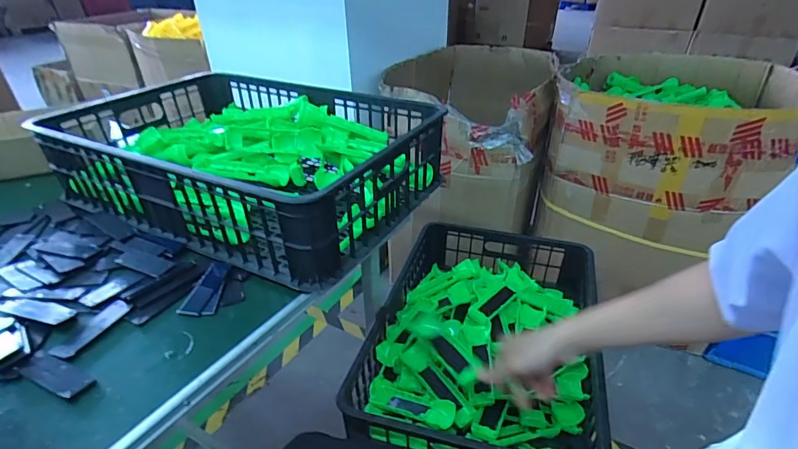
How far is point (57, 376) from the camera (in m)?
0.443
